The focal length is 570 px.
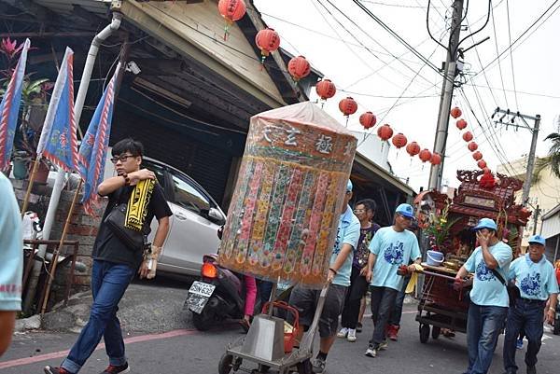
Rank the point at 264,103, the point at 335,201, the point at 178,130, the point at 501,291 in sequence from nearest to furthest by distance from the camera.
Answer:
the point at 335,201 < the point at 501,291 < the point at 264,103 < the point at 178,130

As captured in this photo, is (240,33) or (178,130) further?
(240,33)

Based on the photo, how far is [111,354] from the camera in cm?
433

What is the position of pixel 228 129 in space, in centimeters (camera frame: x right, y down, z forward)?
(-112, -125, 1231)

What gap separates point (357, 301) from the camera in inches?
303

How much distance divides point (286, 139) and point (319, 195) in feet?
1.51

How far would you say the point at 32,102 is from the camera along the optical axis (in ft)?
21.7

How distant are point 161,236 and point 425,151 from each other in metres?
12.9

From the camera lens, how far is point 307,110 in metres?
4.17

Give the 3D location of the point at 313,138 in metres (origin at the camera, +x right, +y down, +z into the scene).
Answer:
(0.23, -0.34, 4.01)

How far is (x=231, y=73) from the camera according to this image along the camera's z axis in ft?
27.7

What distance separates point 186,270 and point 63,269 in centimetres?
222

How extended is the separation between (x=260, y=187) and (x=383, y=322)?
10.9ft

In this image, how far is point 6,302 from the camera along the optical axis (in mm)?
1592

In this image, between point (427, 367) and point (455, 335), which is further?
point (455, 335)

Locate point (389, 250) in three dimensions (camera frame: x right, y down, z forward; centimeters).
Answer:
(132, 77, 690)

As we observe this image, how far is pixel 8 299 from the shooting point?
5.25ft

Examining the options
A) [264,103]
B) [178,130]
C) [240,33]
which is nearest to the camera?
[264,103]

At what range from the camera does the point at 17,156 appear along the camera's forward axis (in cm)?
656

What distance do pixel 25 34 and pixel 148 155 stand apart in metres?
3.55

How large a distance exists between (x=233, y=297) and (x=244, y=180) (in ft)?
9.53

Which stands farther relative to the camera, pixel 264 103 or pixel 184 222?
pixel 264 103

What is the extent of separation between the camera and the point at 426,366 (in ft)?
22.6
